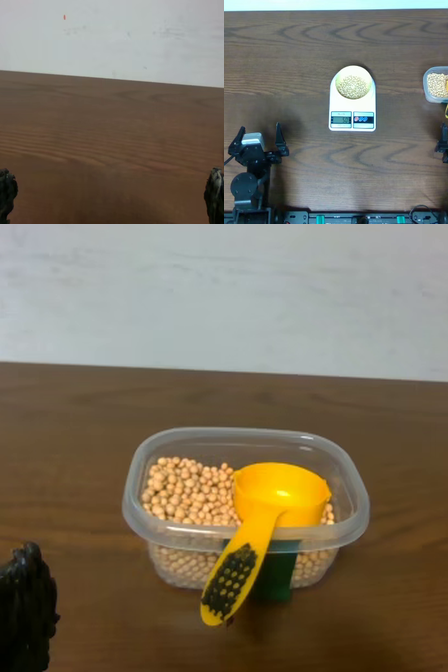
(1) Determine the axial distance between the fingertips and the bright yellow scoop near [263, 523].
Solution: 13.0 cm
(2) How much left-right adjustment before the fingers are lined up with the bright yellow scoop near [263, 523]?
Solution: 0.6 cm to the right
